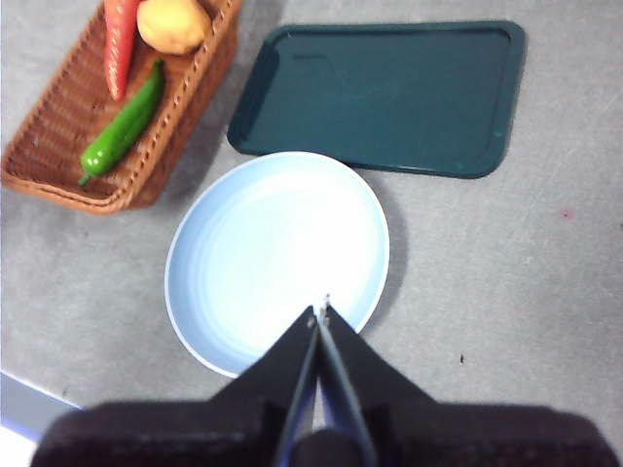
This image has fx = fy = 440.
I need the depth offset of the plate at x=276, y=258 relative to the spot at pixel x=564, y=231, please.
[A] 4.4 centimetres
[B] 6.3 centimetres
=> B
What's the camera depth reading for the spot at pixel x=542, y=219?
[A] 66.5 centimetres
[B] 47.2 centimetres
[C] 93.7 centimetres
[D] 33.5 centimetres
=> D
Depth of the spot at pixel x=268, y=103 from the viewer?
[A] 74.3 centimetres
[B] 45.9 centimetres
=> B
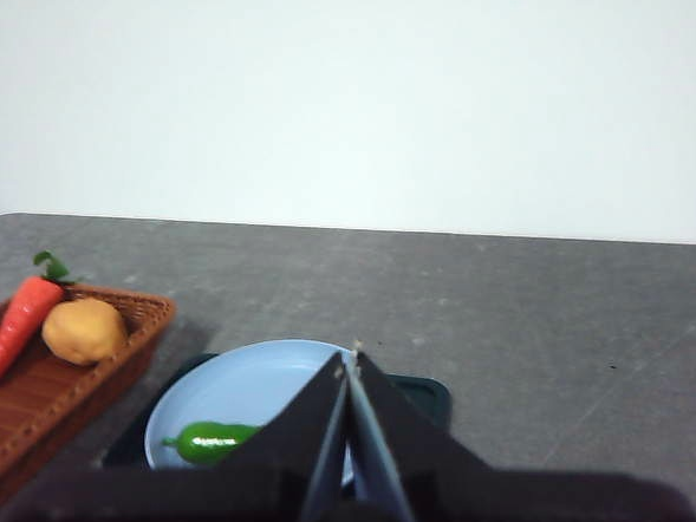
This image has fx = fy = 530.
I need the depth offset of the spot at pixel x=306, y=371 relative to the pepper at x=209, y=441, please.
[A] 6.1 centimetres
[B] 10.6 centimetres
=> B
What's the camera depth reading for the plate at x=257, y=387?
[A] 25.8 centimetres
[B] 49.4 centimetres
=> B
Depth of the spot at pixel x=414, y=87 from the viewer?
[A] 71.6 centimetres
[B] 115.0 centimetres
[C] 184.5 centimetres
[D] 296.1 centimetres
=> A
